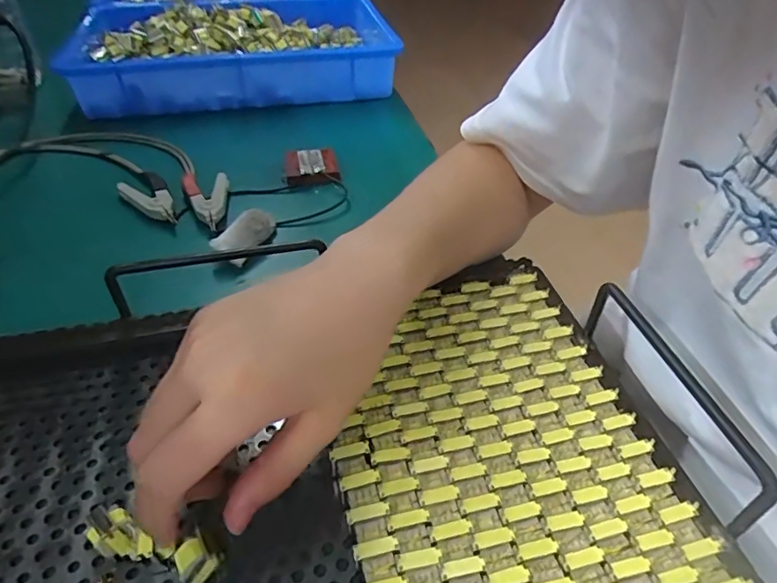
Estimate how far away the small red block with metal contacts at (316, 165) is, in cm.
50.0
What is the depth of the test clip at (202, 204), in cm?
45.5
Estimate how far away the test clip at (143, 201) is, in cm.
45.9
